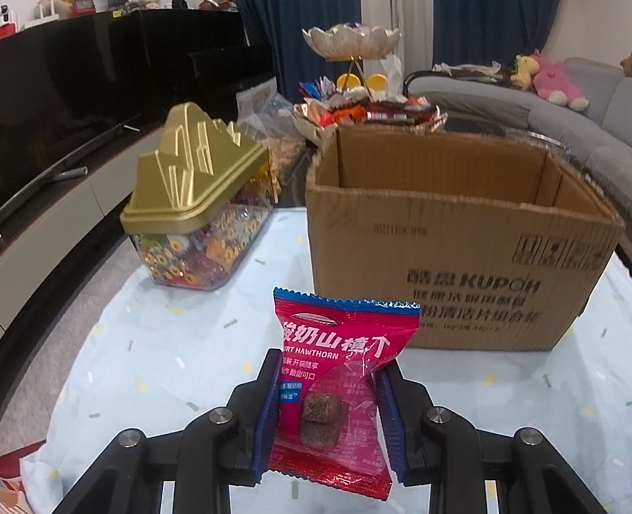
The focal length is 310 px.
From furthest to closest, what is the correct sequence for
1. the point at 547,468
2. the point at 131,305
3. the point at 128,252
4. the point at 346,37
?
the point at 128,252, the point at 346,37, the point at 131,305, the point at 547,468

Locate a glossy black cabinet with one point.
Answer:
[52, 83]

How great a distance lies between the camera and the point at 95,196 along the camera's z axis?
3.381 ft

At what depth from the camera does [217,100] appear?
5.756 ft

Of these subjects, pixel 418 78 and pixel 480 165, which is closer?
pixel 480 165

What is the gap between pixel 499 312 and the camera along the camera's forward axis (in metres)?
0.210

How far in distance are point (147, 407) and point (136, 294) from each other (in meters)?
0.162

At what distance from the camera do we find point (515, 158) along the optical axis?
26.3 cm

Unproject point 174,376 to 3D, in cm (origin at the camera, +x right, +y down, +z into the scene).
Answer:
(-13.3, 10.8, 25.4)

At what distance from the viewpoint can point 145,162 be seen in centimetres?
27.8

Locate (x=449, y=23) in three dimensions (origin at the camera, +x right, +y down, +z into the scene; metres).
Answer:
(1.032, -1.901, 1.825)

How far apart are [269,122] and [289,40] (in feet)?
7.204

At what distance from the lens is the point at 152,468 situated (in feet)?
0.192

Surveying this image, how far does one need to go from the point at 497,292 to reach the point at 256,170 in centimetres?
31.5

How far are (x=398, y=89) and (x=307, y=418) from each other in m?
0.841

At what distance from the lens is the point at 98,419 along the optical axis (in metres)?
0.214

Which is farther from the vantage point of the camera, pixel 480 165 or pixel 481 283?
pixel 480 165

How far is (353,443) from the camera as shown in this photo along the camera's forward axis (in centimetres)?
9.0
